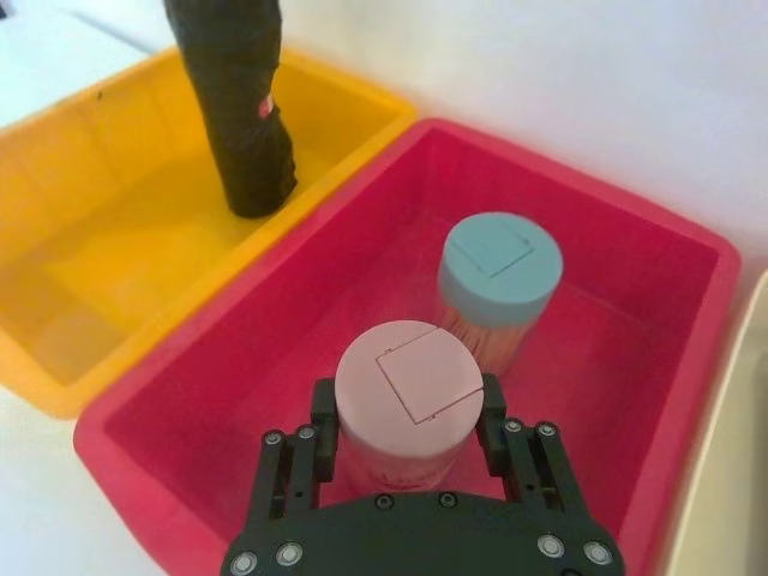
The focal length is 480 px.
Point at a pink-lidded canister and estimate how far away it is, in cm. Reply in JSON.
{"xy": [408, 389], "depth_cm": 15.7}
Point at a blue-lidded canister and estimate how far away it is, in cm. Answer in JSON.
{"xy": [501, 268], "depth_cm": 19.2}
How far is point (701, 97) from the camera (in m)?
0.21
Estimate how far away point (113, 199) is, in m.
0.32
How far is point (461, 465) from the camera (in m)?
0.23
